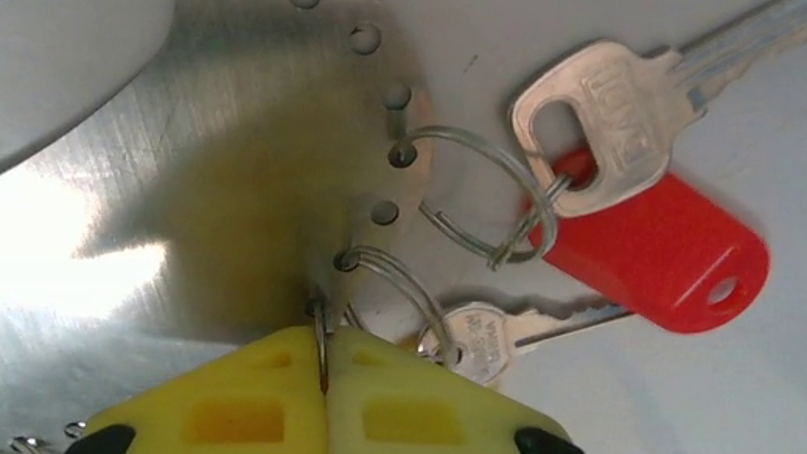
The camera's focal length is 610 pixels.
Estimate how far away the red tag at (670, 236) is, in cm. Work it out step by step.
Real size: about 2.3 cm
Endpoints: (629, 306), (698, 191)
Size in the image = sqrt((698 - 629)^2 + (306 - 191)^2) = 134 px
Distance = focal length * real size / size in the image = 610 * 2.3 / 134 = 10.5 cm
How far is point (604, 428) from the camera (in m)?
0.12
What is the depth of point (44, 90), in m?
0.08
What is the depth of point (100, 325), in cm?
9.8
